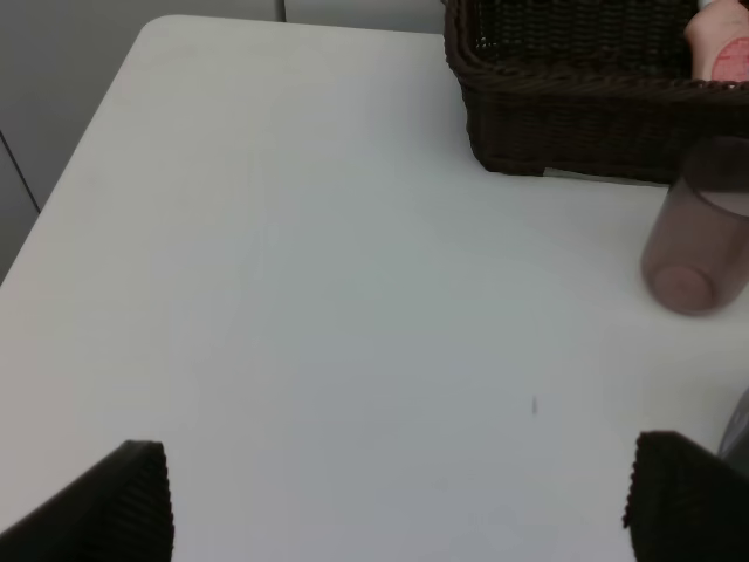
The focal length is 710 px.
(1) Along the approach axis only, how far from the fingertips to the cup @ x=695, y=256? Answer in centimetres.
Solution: Approx. 28.8cm.
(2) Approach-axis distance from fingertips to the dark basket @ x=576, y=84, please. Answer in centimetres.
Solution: Approx. 35.9cm.
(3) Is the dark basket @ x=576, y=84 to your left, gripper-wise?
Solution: no
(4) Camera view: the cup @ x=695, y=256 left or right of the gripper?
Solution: The answer is right.
